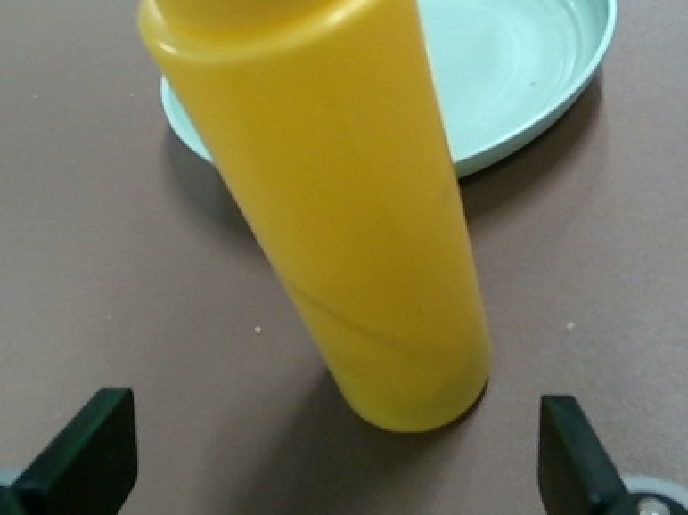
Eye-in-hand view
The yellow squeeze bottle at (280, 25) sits 101 mm from the gripper's fingertips.
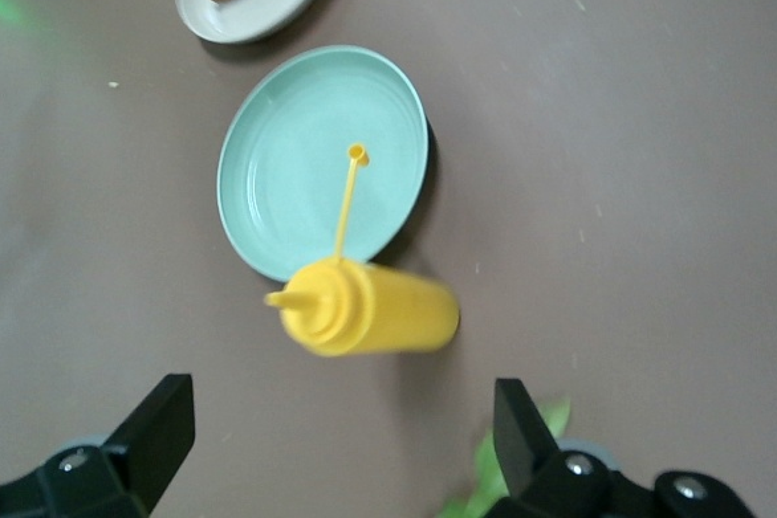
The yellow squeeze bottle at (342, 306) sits 68 mm from the gripper's fingertips.
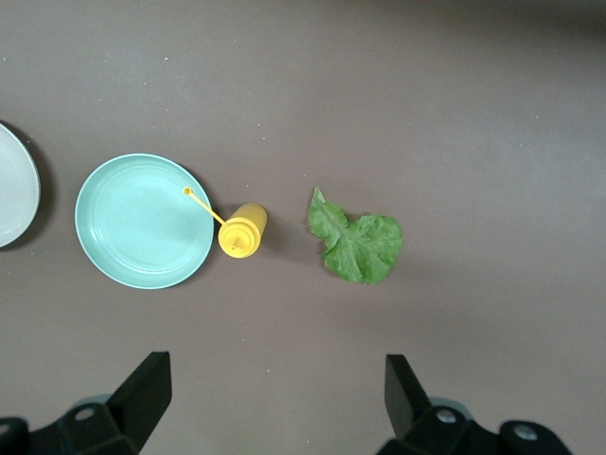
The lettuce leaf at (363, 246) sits 407 mm from the gripper's fingertips.
